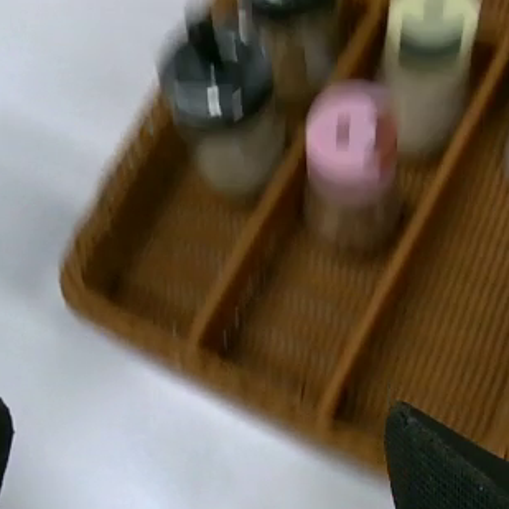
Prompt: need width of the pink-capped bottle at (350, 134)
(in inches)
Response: 1.8 in.

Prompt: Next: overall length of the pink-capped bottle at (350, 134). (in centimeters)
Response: 10.9 cm.

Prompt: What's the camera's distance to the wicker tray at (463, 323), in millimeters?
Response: 404 mm.

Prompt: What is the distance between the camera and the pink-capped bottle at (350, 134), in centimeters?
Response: 33.3 cm.

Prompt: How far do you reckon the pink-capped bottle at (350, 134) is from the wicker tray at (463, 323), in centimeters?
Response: 14.7 cm.

